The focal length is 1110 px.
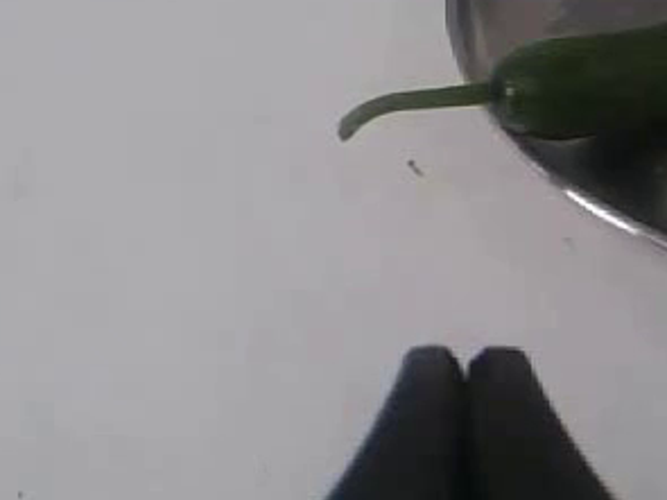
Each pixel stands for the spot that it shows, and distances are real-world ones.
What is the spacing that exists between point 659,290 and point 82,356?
0.468 ft

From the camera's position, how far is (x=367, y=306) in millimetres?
281

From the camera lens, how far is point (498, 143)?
31.1 cm

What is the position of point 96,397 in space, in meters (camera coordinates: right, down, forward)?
(-0.056, 0.034, 0.278)

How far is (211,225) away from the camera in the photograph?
0.31 metres

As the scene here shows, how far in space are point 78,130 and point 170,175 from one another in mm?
41

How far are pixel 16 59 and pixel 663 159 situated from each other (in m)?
0.22

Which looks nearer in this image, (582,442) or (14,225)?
(582,442)

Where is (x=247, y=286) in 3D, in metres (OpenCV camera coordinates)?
(-0.022, 0.009, 0.293)

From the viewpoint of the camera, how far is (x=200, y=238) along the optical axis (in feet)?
1.01

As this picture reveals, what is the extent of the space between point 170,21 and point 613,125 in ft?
0.55

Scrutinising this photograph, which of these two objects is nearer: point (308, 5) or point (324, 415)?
point (324, 415)

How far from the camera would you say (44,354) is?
0.953ft

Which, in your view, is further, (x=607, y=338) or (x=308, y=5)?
(x=308, y=5)

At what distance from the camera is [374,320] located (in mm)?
278

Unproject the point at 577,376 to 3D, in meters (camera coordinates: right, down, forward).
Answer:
(0.056, 0.029, 0.256)

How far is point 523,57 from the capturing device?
0.927 feet

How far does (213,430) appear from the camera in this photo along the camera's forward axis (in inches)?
10.45

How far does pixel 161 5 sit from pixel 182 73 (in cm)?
4.2

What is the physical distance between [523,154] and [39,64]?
172mm

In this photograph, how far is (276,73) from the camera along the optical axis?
352 mm
